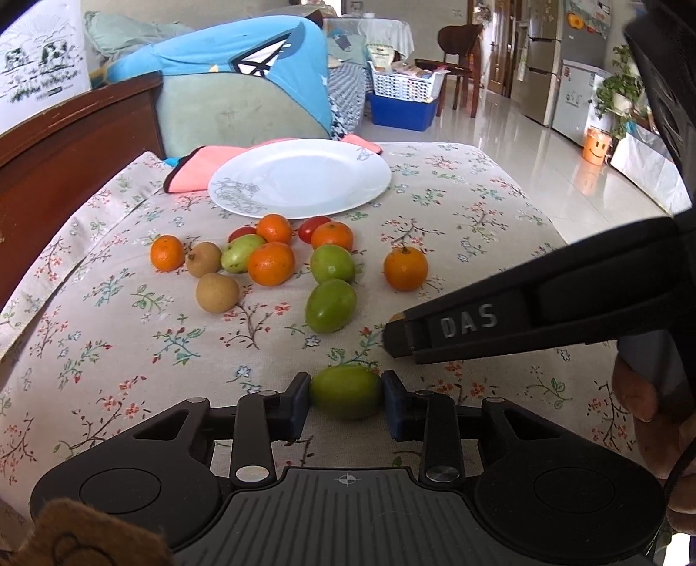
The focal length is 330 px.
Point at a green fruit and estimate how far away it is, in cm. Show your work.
Pixel: (329, 307)
Edges: (317, 332), (343, 281)
Apparent size = sqrt((343 - 317)**2 + (332 - 281)**2) = 57 px
True size ~ 3.4 cm
Distance = focal length * true size / apparent size = 330 * 3.4 / 57 = 19.7 cm
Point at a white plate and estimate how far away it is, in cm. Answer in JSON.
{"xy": [296, 180], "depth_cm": 34.9}
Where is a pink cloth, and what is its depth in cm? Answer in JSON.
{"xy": [194, 171], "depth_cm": 35.2}
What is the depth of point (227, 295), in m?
0.203
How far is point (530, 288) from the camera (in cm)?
6.9
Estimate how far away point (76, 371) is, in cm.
16.8
